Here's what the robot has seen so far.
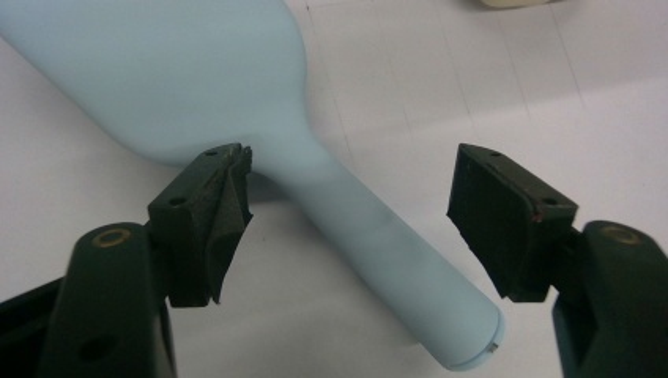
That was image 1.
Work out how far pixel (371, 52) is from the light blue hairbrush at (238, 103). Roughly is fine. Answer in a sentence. Between pixel (371, 52) and the light blue hairbrush at (238, 103), the distance is 7 centimeters.
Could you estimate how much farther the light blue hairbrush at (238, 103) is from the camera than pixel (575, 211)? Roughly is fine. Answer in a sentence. The camera's distance to the light blue hairbrush at (238, 103) is greater than its distance to pixel (575, 211) by 3 centimeters.
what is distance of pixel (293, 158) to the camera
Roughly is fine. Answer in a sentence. The picture puts pixel (293, 158) at a depth of 11 centimeters.
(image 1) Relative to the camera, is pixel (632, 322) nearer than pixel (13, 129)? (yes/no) Yes
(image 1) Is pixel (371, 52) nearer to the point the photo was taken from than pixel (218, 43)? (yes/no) No
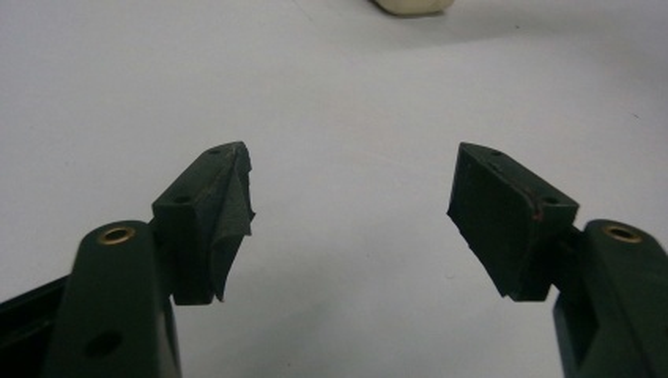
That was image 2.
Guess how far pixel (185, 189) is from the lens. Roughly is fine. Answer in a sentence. The estimated depth of pixel (185, 189) from the camera is 8 centimeters.
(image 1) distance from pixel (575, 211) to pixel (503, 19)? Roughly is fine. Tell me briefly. Straight-line distance, pixel (575, 211) to pixel (503, 19): 13 centimeters.
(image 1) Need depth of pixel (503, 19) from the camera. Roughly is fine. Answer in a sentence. Pixel (503, 19) sits 17 centimeters from the camera.
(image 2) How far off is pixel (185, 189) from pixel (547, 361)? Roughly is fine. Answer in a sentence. Pixel (547, 361) and pixel (185, 189) sit about 15 centimeters from each other.
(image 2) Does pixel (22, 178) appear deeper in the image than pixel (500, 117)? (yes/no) No
